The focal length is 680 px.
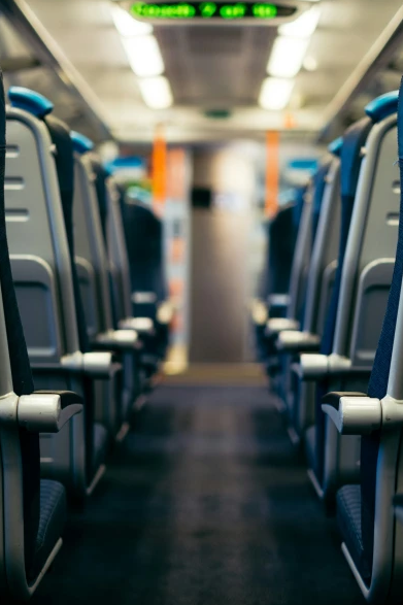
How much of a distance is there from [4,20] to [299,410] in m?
4.15

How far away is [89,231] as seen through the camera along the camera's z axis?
116 inches

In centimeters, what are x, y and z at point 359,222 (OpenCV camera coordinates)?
(51, -26, 221)

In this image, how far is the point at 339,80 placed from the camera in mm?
8144

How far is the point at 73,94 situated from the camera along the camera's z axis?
730 centimetres

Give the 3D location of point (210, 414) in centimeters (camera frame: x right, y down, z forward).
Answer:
(7, 84, 518)

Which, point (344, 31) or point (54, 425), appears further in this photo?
point (344, 31)

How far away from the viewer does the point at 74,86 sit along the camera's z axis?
714 cm

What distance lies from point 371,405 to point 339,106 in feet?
23.1

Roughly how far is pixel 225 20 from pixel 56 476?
433cm

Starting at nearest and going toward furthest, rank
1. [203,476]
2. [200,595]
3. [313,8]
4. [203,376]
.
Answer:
[200,595] → [203,476] → [313,8] → [203,376]

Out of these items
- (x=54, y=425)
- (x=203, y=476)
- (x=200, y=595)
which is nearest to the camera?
(x=54, y=425)

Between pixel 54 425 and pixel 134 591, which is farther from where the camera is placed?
pixel 134 591

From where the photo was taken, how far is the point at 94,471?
2.91 metres

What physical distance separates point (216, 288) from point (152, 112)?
265 cm

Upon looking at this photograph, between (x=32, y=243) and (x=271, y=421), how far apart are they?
121 inches

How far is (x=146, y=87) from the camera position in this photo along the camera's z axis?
8409 mm

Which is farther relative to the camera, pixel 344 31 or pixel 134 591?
pixel 344 31

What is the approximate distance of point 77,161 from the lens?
278cm

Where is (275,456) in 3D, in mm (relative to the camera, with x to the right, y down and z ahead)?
(425, 876, 3951)

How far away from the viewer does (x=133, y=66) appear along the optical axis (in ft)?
24.9

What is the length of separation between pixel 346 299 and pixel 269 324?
5.50ft

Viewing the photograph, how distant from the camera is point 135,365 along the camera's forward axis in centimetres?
456
